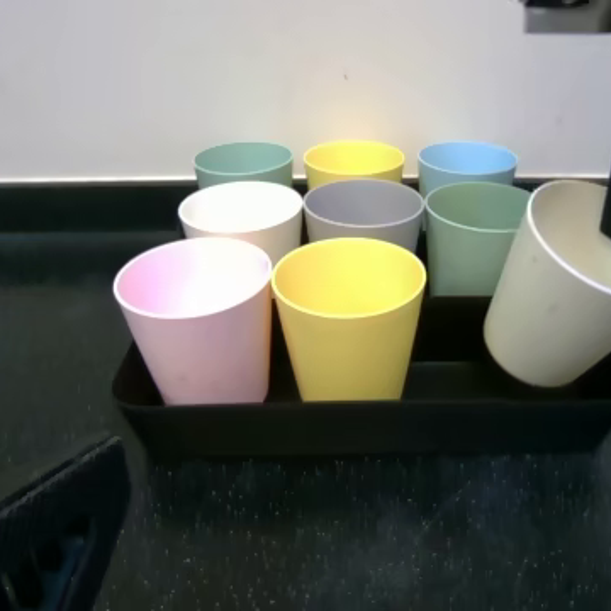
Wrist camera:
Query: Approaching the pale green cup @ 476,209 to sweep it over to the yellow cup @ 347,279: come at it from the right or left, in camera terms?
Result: right
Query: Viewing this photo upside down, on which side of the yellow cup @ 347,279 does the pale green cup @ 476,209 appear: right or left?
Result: left
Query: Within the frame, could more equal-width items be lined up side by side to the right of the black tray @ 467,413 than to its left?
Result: no
